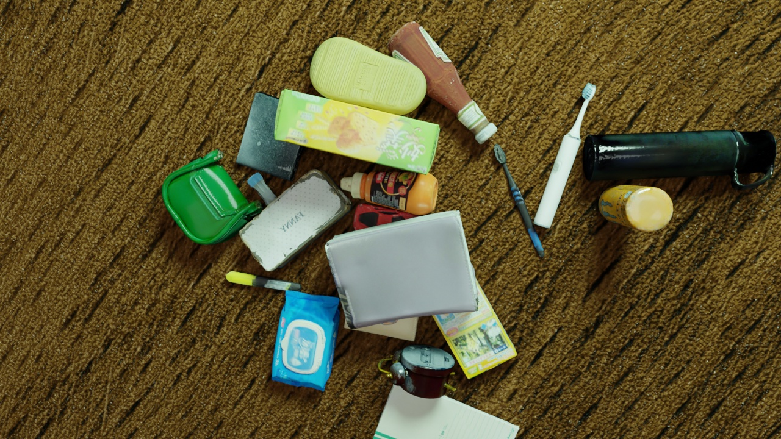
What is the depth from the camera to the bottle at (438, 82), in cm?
83.1
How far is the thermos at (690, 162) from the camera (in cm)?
79.2
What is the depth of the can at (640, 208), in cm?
77.3
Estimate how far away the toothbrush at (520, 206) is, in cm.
85.4
